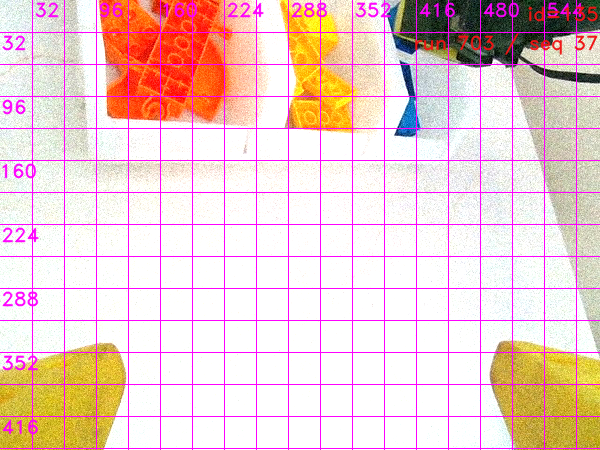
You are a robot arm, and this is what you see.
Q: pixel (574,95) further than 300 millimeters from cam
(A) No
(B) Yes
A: (B) Yes
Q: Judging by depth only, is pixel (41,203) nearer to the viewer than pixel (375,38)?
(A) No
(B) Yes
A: (B) Yes
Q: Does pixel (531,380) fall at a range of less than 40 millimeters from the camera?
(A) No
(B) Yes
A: (A) No
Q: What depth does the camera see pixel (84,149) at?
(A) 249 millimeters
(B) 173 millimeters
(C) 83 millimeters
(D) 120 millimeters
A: (A) 249 millimeters
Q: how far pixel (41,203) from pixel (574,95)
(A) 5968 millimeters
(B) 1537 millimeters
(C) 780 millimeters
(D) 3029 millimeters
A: (C) 780 millimeters
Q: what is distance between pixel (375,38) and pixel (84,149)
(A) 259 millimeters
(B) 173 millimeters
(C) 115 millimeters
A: (A) 259 millimeters
